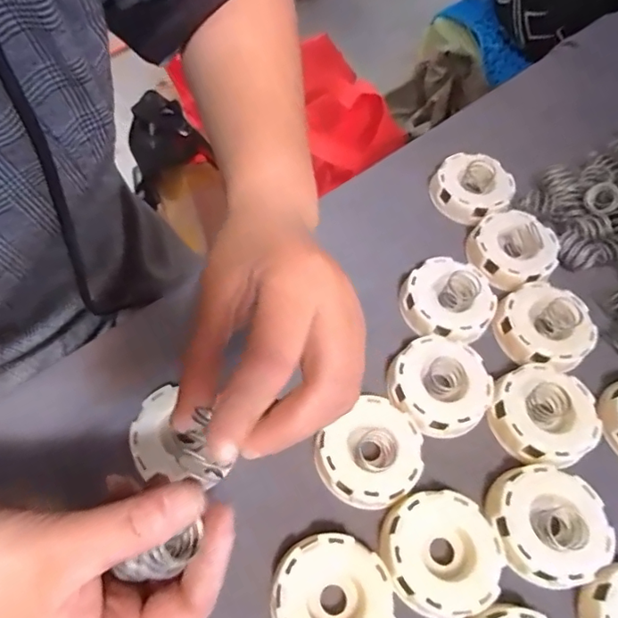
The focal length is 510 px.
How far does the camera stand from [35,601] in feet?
0.54

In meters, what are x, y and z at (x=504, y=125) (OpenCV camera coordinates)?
(0.224, -0.213, 0.606)

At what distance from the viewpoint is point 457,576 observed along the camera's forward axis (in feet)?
0.97

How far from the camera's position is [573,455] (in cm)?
33.3

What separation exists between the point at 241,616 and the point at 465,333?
23.3cm

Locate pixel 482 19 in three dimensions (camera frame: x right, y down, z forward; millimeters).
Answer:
(327, -551, 989)

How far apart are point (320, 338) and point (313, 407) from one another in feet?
0.08

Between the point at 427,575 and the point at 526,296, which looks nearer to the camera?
the point at 427,575

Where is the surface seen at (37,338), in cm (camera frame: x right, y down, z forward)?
(-19.0, 2.0, 34.2)

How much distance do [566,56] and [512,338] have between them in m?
0.40

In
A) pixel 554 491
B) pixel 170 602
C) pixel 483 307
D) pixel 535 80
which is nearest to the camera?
pixel 170 602

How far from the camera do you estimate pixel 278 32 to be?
0.31 meters

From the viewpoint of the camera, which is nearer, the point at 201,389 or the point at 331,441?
the point at 201,389

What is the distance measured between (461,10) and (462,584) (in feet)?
3.46

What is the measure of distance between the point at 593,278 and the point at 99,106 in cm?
38.8

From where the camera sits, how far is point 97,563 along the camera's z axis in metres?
0.17

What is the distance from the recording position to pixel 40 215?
0.790ft

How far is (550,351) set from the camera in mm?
366

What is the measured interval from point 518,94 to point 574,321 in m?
0.34

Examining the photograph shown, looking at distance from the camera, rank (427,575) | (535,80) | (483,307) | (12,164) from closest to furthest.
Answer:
(12,164) < (427,575) < (483,307) < (535,80)

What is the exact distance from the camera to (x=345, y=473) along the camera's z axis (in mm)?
311

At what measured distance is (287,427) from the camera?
182 mm

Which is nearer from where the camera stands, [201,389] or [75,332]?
[201,389]
